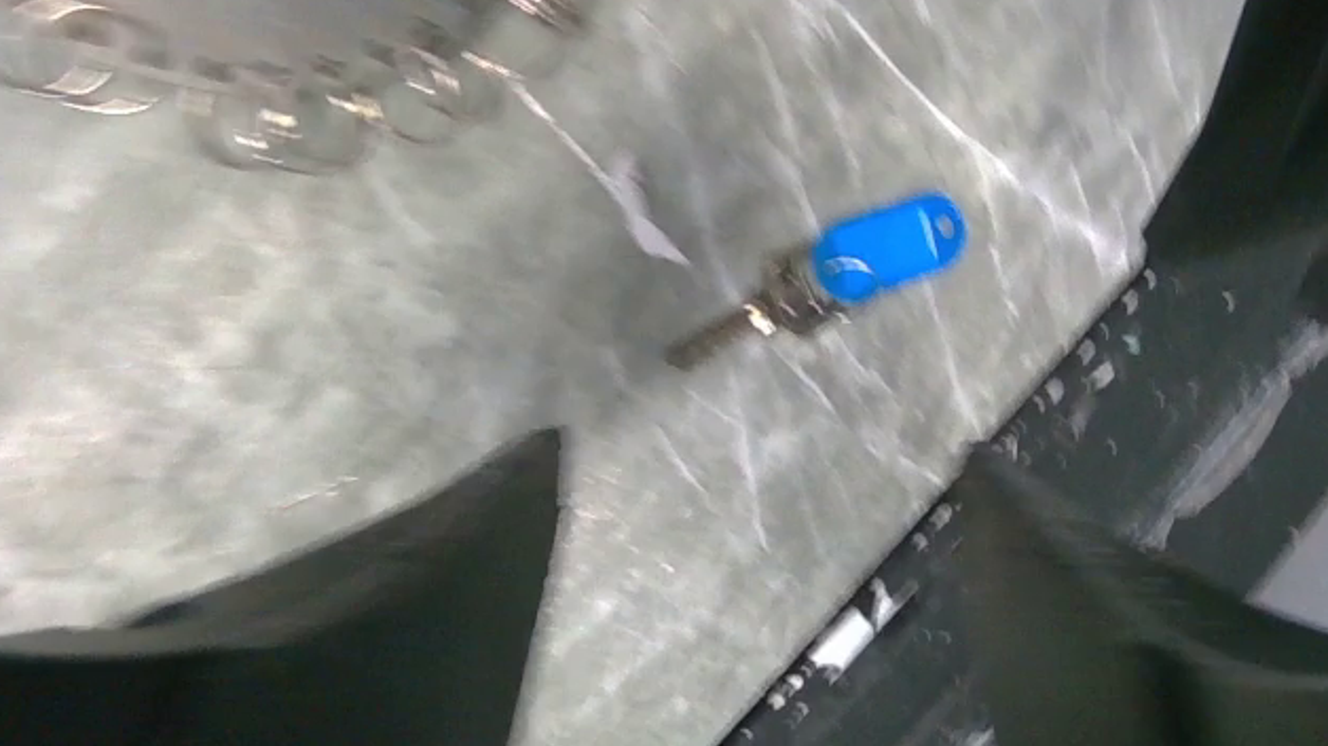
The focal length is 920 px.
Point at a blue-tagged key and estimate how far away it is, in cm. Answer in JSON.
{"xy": [889, 246], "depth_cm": 25.6}
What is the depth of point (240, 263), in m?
0.206
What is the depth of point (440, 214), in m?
0.219
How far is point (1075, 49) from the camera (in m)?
0.275
